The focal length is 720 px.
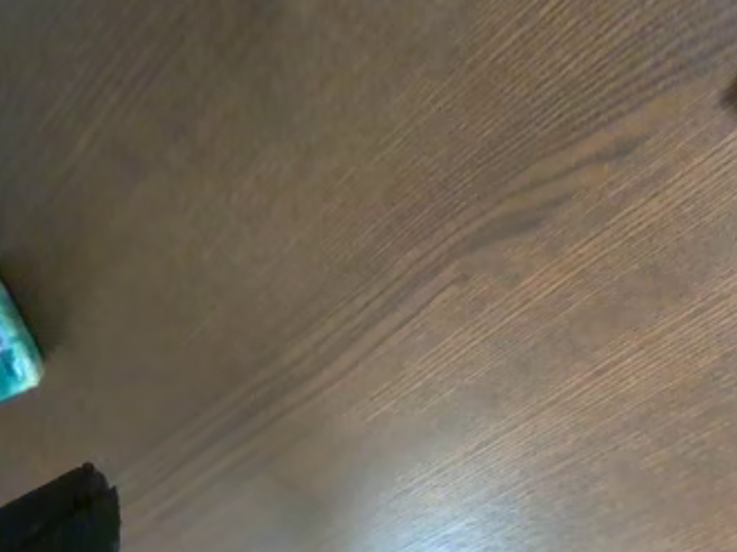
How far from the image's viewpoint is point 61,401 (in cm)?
46.9

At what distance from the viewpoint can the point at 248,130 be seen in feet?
1.147

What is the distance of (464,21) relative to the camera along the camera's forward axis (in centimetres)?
29.2

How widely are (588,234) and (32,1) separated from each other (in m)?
0.292

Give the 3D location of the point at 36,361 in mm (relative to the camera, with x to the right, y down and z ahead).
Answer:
(-189, 49, 444)

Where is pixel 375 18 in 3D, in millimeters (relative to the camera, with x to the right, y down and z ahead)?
(3, -110, 306)

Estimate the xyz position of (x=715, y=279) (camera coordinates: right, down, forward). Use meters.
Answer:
(0.147, 0.002, 0.291)

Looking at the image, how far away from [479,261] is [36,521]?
262 millimetres

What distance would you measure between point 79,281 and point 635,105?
0.314m

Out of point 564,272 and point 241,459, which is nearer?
point 564,272

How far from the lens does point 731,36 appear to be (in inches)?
10.06

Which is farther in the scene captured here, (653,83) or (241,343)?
(241,343)

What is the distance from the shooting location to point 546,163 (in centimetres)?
30.0

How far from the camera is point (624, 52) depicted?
27.2 centimetres

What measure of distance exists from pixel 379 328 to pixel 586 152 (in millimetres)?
135

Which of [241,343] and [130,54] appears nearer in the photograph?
[130,54]

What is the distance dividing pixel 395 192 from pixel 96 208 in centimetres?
17.0

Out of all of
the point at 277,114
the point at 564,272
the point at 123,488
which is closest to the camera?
the point at 564,272

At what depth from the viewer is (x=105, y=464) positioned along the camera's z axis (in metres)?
0.475

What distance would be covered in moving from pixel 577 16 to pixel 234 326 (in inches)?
9.20

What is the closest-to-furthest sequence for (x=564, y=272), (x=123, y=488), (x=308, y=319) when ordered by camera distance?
1. (x=564, y=272)
2. (x=308, y=319)
3. (x=123, y=488)

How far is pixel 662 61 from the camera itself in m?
0.268

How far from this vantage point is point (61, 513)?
0.290 ft
